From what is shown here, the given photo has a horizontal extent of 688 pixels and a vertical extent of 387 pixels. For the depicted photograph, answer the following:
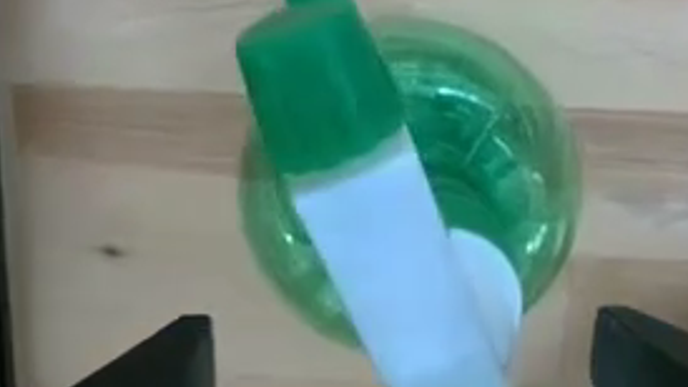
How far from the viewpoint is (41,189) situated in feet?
0.872

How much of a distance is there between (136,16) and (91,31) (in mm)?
15

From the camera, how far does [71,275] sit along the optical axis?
0.273 meters

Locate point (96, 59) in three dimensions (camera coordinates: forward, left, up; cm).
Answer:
(25.4, 7.8, 4.2)

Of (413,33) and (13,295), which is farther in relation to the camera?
(13,295)

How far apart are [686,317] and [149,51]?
0.640 feet

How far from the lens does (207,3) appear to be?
24.8cm

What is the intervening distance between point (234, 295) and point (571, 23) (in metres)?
0.138

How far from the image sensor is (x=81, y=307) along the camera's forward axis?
0.908 ft

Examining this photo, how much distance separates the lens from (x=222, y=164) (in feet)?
0.859

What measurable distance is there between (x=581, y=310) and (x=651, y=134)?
6.2 centimetres

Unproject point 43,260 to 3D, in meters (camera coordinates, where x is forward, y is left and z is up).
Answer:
(0.272, 0.102, -0.023)

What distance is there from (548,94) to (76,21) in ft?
0.486

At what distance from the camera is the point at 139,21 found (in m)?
0.250

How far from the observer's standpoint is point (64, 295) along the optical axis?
0.275 m

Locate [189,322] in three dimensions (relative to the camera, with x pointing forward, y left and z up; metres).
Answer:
(0.100, 0.019, -0.016)

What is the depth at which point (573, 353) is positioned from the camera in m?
0.275

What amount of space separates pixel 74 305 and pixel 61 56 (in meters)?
0.085

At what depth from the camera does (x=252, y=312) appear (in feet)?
0.903

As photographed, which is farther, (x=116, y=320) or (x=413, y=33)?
(x=116, y=320)
